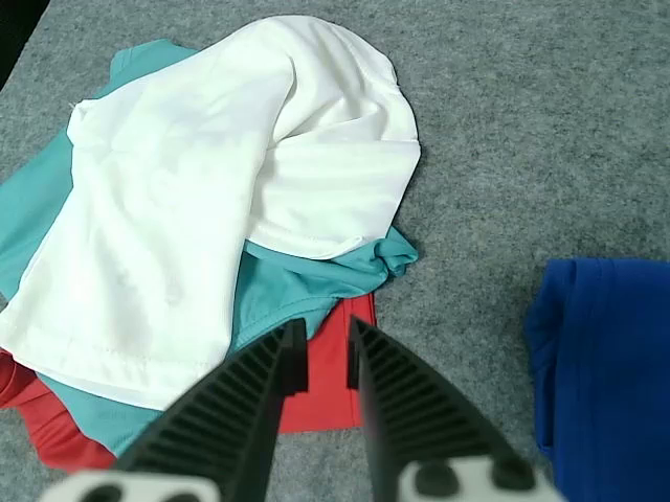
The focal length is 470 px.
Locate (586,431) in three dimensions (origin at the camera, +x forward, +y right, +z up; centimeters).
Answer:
(24.8, 13.3, -9.4)

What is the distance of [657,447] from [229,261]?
0.824ft

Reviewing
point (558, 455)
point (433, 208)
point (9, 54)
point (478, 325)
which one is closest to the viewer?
point (558, 455)

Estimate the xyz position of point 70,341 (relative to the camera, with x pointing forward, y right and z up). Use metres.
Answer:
(0.271, -0.150, -0.051)

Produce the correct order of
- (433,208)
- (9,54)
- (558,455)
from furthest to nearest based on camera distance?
(9,54) → (433,208) → (558,455)

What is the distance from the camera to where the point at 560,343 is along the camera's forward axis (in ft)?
0.838

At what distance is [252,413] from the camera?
9.5 cm

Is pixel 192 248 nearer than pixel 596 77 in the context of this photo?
Yes

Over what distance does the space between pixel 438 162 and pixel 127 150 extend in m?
0.206

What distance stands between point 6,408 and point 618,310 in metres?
0.391

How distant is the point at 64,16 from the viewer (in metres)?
0.450

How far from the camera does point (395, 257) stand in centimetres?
28.4

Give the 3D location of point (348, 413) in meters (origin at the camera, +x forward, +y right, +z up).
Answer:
(0.276, 0.009, -0.094)

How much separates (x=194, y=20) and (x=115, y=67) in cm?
8.0

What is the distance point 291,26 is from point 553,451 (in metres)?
0.307

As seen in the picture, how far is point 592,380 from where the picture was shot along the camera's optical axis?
25.5 cm

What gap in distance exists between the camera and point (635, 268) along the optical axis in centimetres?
25.8

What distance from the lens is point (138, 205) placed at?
296 mm

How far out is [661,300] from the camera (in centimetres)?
25.4

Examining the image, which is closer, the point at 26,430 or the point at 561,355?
the point at 561,355

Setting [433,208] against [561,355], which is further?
[433,208]

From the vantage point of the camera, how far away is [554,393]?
0.839ft

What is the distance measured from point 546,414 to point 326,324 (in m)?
0.133
